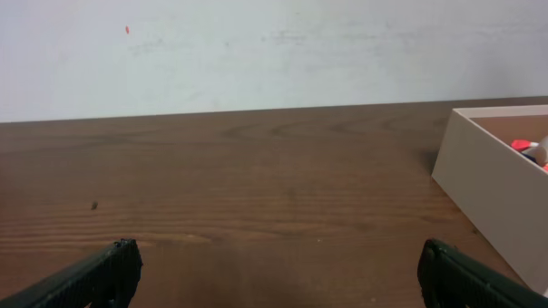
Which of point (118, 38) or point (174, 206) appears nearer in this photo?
point (174, 206)

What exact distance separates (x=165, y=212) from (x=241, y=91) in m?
0.306

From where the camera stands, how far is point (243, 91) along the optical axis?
583 mm

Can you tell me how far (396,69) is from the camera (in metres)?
0.584

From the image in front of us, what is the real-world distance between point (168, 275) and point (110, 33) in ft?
1.448

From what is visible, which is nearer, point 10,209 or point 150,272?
point 150,272

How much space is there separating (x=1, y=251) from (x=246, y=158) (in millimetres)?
302

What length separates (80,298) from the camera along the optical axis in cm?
7.0

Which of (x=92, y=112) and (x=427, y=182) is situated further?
(x=92, y=112)

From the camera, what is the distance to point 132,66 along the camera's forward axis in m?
0.543

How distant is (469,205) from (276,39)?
402 mm

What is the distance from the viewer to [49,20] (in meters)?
0.493

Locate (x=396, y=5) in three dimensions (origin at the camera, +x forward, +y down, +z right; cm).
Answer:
(52.3, -26.7, 21.9)

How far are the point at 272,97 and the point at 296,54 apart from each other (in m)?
0.095

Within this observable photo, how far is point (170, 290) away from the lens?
269 millimetres

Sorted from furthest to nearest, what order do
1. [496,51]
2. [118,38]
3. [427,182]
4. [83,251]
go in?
[496,51], [118,38], [427,182], [83,251]

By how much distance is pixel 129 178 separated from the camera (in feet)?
1.367

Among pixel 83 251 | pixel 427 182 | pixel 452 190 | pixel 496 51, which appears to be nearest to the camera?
pixel 83 251

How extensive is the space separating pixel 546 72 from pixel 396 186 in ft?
1.688

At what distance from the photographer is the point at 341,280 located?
274 millimetres

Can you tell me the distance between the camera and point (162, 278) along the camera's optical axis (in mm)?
279

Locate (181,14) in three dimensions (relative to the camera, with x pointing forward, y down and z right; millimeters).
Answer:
(504, -241, -159)

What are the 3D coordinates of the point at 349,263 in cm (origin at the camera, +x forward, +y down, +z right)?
(29.0, 10.7, 7.4)
